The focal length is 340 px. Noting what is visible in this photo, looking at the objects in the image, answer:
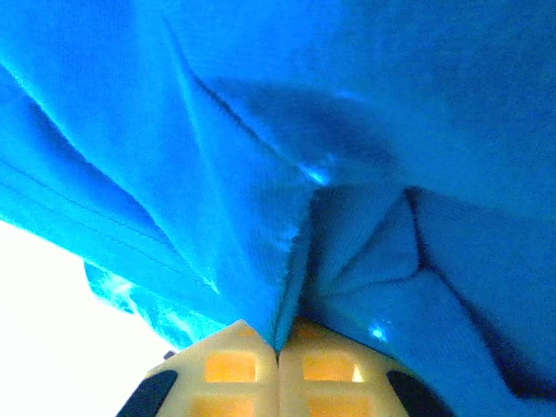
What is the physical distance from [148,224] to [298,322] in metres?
0.05

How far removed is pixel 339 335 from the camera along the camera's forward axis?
3.05 inches

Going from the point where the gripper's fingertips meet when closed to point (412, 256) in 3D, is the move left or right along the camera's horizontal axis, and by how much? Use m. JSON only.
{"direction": "right", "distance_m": 0.023}

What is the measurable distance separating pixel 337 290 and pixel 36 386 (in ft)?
1.90

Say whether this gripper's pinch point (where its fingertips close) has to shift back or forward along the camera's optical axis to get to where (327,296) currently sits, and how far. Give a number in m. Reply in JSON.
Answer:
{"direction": "back", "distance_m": 0.024}

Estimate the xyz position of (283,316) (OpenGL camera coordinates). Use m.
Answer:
(0.000, -0.023, -0.071)

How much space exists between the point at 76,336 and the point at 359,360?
55.5 cm

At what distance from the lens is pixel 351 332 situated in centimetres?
7.2

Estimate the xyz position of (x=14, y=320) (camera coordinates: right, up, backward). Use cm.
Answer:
(-34.0, -14.6, -42.9)

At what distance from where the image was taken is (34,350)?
45.4 centimetres

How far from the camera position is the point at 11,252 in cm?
41.1

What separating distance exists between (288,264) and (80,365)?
1.914 ft

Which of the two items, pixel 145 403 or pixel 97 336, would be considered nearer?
pixel 145 403

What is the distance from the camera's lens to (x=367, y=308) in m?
0.06

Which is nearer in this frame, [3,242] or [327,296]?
[327,296]

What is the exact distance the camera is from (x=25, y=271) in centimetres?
42.6

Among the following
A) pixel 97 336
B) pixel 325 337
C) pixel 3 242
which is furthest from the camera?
pixel 97 336

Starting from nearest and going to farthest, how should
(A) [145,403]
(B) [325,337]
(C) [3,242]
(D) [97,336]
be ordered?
(A) [145,403], (B) [325,337], (C) [3,242], (D) [97,336]

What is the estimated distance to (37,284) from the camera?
441 mm

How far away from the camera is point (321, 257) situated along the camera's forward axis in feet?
0.21

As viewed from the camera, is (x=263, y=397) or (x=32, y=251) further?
(x=32, y=251)

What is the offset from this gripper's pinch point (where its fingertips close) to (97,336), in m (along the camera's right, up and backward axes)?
(-0.284, -0.167, -0.425)

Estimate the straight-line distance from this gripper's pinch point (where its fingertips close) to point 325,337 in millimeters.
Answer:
21

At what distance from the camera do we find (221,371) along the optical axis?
71 millimetres

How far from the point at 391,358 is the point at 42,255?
1.636 feet

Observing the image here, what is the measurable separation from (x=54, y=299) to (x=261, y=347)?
504 millimetres

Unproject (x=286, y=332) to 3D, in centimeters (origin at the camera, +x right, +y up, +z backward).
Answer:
(0.1, -2.9, -7.7)
